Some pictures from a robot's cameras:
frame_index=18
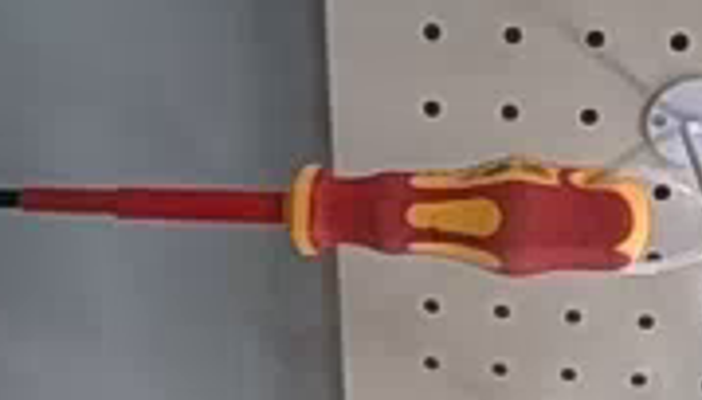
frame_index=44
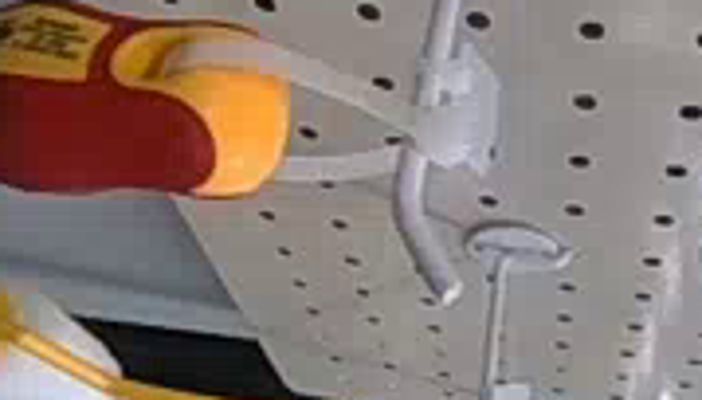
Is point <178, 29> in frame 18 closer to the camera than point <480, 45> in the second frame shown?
No
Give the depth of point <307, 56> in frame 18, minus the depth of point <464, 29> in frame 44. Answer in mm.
133 millimeters
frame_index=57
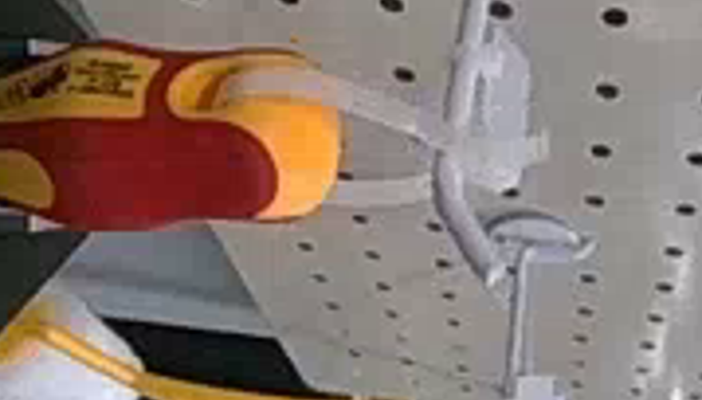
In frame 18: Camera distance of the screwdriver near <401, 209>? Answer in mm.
234 millimeters
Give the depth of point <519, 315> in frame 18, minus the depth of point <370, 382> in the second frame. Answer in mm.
-126 millimeters
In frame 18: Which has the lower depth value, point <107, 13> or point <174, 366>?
Point <107, 13>
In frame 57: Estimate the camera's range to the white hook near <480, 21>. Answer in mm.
135 millimeters
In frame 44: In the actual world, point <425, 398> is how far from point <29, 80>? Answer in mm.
379 millimeters
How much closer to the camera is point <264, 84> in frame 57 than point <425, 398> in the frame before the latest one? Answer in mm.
362 millimeters
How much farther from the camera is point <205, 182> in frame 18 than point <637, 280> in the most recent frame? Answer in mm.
74 millimeters
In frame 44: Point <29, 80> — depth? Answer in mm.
126 millimeters
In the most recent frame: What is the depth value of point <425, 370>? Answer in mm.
448 millimeters
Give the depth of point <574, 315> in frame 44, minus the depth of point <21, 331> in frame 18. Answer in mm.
-112 millimeters
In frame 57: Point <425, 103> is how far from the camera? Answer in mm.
254 millimeters
